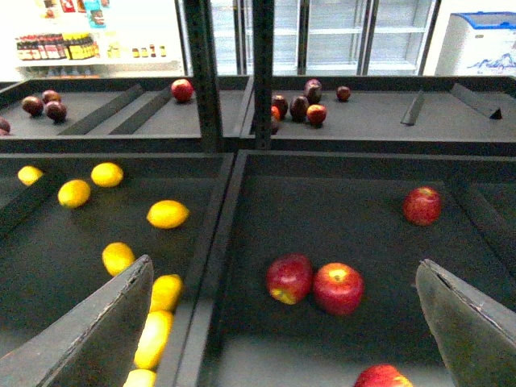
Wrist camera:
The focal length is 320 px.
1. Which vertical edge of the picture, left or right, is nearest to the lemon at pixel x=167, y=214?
left
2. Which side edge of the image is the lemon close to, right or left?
left
